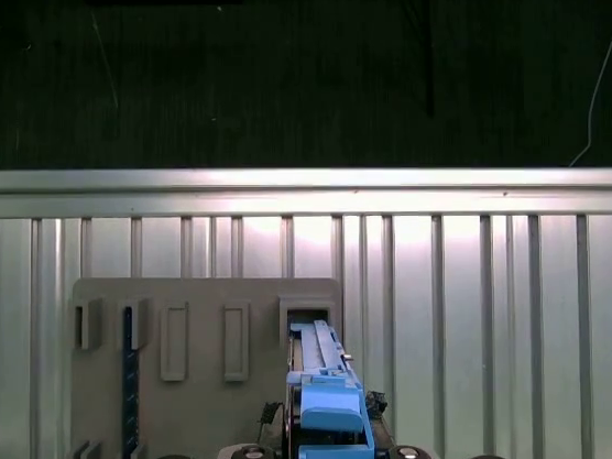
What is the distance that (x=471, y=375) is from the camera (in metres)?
0.345

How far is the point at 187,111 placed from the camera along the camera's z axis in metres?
1.146

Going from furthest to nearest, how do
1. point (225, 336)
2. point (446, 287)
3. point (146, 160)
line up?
point (146, 160)
point (446, 287)
point (225, 336)

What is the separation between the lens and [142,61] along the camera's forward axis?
3.763 ft

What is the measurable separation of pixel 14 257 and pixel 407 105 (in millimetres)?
1040

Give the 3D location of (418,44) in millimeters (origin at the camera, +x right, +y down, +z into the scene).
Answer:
(303, -497, 1183)

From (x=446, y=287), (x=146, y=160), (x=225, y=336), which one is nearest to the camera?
(x=225, y=336)

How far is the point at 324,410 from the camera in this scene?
0.123m

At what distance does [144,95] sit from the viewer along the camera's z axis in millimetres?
1144

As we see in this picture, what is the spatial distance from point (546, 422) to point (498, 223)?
0.163 meters

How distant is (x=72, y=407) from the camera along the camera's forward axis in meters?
0.322

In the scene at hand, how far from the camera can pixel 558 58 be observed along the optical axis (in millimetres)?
1207

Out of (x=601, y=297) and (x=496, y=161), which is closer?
(x=601, y=297)

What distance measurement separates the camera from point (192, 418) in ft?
1.060

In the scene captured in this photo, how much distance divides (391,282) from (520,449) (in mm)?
168

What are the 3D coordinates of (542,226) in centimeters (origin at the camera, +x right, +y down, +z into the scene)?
(19.0, -0.3, 35.4)

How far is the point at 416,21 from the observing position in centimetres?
118.6

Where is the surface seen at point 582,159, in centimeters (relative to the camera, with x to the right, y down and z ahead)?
(75.1, -19.1, 119.4)

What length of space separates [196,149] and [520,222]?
0.937 meters

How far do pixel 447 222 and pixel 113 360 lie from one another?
0.280 meters

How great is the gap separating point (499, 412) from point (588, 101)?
1.169 m

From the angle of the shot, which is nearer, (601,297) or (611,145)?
(601,297)

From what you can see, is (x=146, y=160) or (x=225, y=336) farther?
(x=146, y=160)
